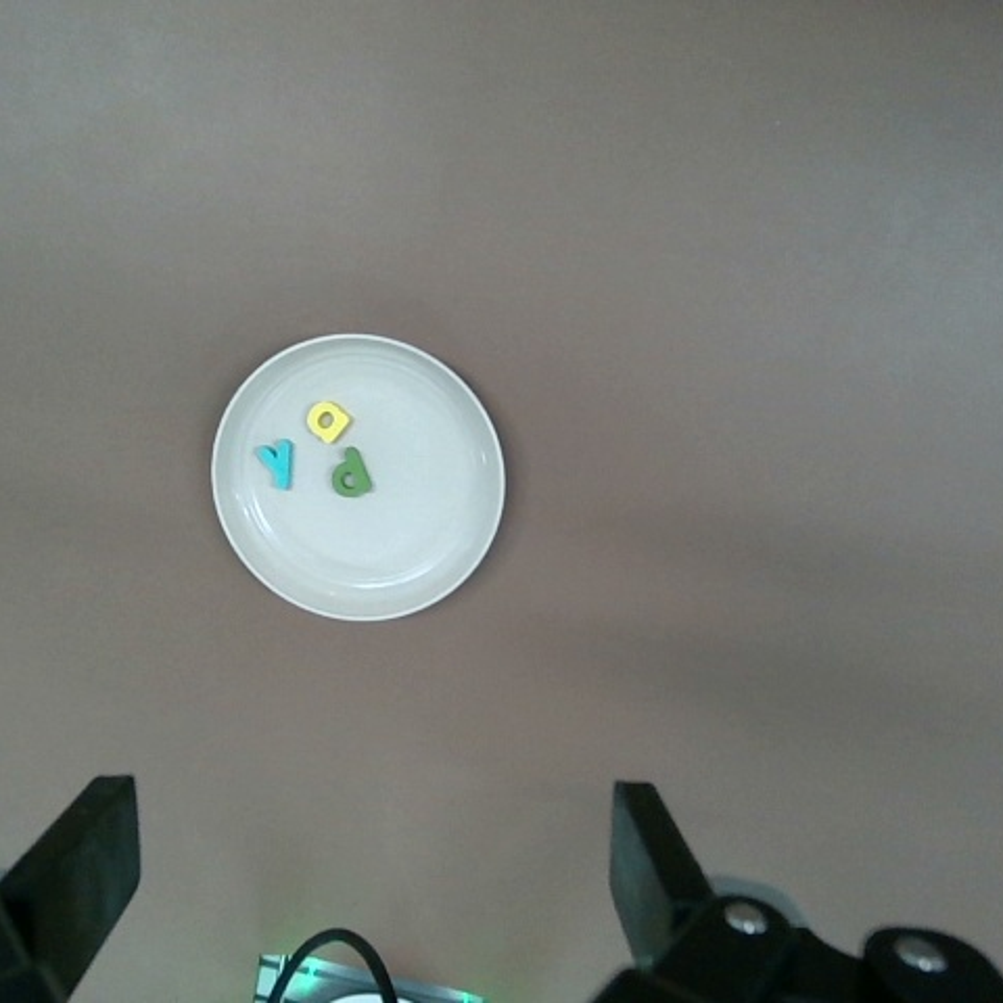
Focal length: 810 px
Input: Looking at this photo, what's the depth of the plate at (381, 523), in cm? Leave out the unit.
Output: 57.2
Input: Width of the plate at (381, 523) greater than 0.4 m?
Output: No.
